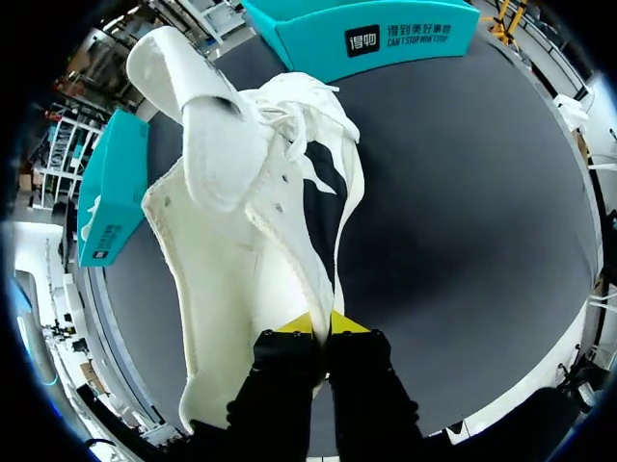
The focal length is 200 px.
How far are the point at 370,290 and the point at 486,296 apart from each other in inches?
6.93

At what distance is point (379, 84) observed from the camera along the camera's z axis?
0.244 meters

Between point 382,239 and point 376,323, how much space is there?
0.109m

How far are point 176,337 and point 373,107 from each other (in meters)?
0.553

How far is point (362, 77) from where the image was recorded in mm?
248

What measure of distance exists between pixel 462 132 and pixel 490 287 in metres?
0.230

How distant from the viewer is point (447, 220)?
22.5cm

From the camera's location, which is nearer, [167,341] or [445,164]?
[445,164]

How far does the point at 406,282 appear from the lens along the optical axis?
233 millimetres

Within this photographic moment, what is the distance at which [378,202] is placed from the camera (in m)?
0.242

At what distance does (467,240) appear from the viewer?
219 mm

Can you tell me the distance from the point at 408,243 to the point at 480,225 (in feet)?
0.374

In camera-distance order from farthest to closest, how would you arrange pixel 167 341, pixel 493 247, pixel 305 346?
pixel 167 341
pixel 493 247
pixel 305 346

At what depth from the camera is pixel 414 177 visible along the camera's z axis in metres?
0.234

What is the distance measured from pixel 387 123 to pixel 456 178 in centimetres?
12.2

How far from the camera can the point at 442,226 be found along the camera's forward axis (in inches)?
8.91

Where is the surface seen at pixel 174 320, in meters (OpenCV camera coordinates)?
(-0.303, 0.169, 0.302)

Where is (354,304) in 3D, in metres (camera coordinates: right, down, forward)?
(0.038, 0.085, 0.243)

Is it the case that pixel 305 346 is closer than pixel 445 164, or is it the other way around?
pixel 305 346

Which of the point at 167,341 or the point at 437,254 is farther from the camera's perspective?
the point at 167,341

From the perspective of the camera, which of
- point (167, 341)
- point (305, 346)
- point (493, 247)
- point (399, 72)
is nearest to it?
point (305, 346)

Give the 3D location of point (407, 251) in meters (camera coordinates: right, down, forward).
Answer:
(0.103, 0.018, 0.234)

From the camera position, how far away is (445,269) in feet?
0.733
